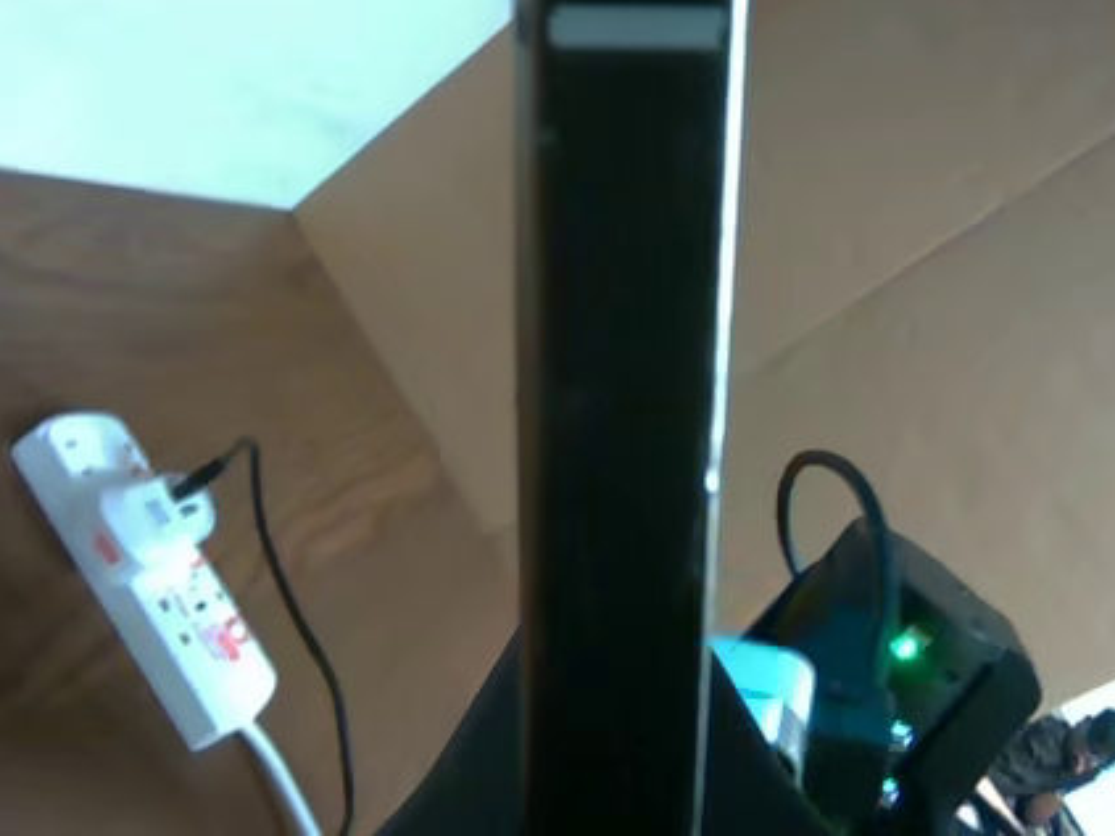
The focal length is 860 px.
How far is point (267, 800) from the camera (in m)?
0.493
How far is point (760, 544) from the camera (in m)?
0.817
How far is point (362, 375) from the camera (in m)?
0.847
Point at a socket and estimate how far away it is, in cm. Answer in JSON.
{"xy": [162, 586], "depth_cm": 48.4}
